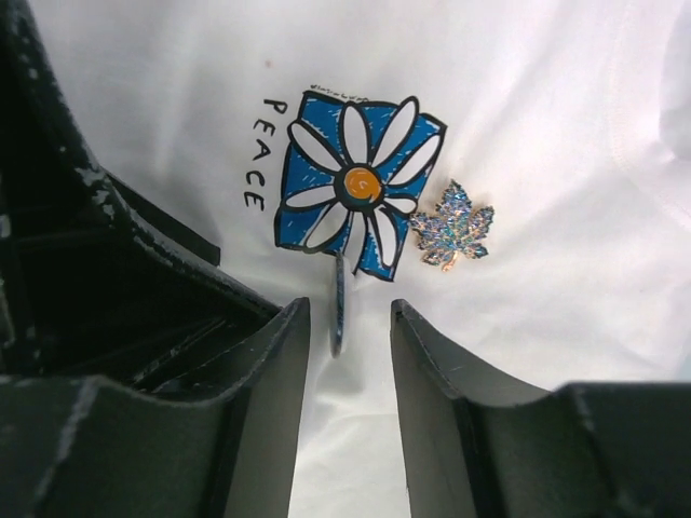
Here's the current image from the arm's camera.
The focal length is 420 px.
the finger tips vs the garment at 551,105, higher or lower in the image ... lower
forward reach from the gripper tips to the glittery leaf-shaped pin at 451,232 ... 2 inches
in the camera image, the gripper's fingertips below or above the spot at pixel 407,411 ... above
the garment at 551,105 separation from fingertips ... 6 inches
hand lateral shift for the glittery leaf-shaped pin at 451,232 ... 2 inches right
